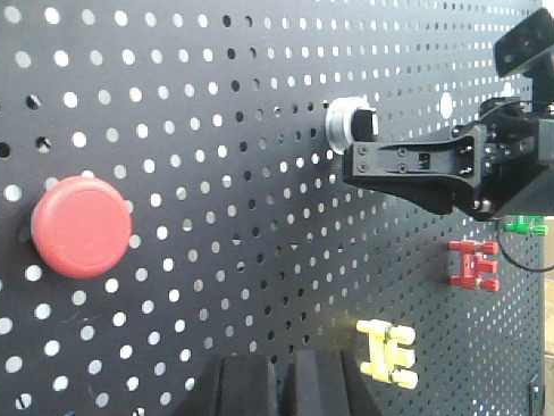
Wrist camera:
Q: Treated as a south-up map, would the yellow-tipped switch lie to the south of the red button at (x=82, y=218)?
A: no
Q: Looking from the camera, on which side of the yellow-tipped switch would you fail to find the red button at (x=82, y=218), right or left?
A: right
Q: Suppose a gust pushed the yellow-tipped switch rightward in the camera's view. Would that bring it nearer to the red button at (x=82, y=218) side to side?
A: no
Q: Rejecting the object shown higher in the frame, which of the red button at (x=82, y=218) or the yellow-tipped switch would be chosen?
A: the yellow-tipped switch
